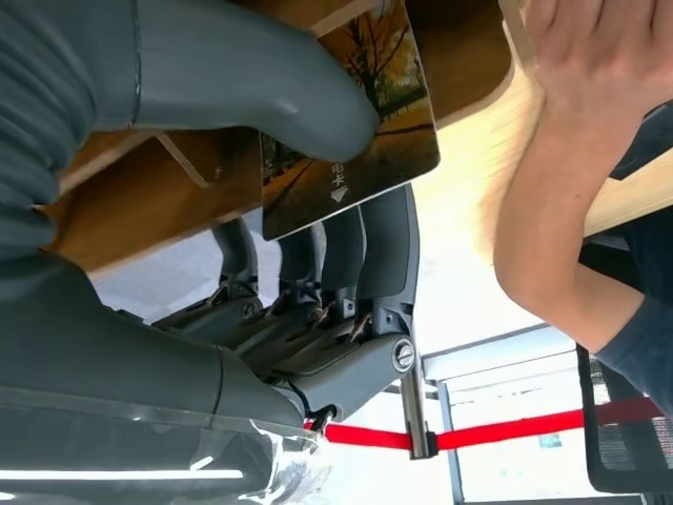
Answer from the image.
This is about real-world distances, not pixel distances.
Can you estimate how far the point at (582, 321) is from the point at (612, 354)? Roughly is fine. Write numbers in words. Four centimetres.
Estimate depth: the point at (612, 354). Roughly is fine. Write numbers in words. Forty-one centimetres.
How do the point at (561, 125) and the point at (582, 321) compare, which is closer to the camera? The point at (561, 125).
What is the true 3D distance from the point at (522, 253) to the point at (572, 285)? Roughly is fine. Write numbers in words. Six centimetres.
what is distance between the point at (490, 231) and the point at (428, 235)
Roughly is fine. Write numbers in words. Six centimetres.
